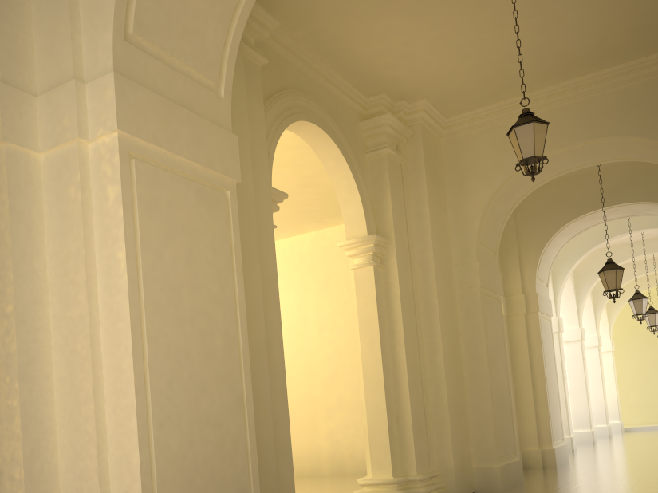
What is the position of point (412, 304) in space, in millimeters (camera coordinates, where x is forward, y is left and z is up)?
(11598, -1380, -952)

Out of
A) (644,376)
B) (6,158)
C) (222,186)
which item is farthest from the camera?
(644,376)

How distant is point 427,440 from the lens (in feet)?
36.4

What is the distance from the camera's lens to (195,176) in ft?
19.1

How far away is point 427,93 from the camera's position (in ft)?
39.7

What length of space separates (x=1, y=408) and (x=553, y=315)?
18.8m

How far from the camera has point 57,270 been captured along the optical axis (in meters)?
5.10

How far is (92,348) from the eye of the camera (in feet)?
15.9

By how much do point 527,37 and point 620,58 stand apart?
189 cm

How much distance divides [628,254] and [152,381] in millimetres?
22362

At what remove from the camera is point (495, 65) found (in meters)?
11.4

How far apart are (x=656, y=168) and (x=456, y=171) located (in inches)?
212

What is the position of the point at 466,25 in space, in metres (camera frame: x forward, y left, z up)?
(10.24, -1.84, 2.92)

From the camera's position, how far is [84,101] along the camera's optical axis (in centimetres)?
528

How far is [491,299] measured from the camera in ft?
42.6

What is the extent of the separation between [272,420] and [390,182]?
542 cm

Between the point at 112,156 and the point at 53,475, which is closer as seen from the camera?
the point at 53,475

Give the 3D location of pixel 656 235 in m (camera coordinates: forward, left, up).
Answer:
(23.55, -10.60, 0.28)

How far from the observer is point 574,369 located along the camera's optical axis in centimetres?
2416

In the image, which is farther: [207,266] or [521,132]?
[521,132]

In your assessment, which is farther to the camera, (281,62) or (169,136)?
(281,62)

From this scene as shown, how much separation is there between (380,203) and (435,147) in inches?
77.5

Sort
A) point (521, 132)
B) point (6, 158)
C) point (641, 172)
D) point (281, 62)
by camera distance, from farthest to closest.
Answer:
1. point (641, 172)
2. point (281, 62)
3. point (521, 132)
4. point (6, 158)
